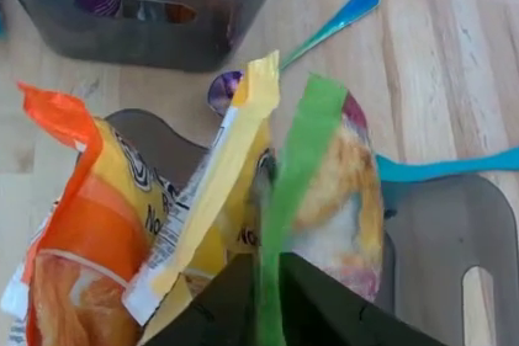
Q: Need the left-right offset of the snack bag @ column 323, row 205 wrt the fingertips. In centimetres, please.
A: Right by 1.8 centimeters
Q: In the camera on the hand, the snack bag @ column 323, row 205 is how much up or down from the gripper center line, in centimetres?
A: Up by 1.4 centimeters
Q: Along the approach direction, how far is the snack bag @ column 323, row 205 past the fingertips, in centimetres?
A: 1.0 centimeters
